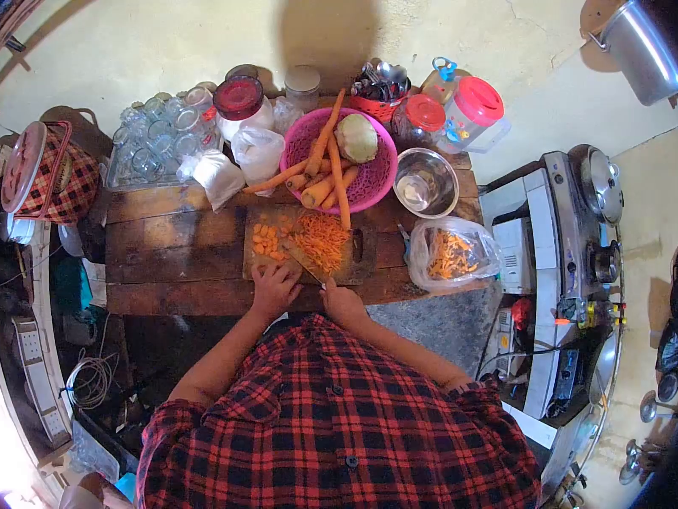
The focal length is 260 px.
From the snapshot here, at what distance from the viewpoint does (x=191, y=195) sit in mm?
586

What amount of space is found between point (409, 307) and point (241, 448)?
1397mm

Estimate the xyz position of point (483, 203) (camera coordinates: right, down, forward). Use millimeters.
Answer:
(1001, -343, 1576)

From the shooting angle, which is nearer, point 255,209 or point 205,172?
point 205,172

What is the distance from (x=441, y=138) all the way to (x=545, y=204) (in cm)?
86.9

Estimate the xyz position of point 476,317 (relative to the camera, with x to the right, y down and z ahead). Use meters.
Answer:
(0.937, 0.428, 1.565)

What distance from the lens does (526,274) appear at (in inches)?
51.50

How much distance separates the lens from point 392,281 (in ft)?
2.03

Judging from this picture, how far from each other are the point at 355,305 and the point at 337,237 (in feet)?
0.53

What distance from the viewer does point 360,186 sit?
627mm

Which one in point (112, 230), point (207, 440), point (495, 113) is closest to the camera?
point (207, 440)

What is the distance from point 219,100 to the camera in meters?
0.42

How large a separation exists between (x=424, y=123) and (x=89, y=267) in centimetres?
174.5

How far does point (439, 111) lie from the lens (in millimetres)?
541

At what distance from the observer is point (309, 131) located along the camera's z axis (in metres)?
0.59

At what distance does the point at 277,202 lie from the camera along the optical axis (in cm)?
59.1

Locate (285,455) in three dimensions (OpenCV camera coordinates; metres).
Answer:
(-0.039, 0.162, 0.161)

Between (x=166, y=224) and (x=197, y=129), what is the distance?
0.26 metres

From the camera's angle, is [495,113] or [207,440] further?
[495,113]

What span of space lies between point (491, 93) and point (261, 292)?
2.284 feet

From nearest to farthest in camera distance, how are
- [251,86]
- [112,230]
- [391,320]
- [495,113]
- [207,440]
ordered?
1. [207,440]
2. [251,86]
3. [495,113]
4. [112,230]
5. [391,320]

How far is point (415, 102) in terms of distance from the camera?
52.7 cm

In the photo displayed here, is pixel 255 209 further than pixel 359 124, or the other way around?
pixel 255 209
